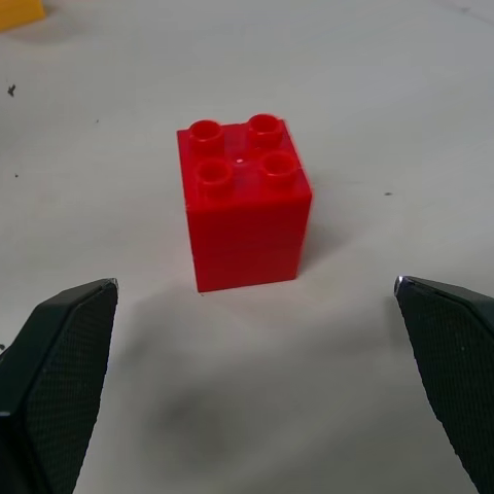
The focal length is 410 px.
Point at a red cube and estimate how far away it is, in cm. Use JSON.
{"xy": [245, 201], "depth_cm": 9.7}
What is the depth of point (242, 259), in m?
0.112
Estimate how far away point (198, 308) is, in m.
0.117
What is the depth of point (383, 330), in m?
0.110
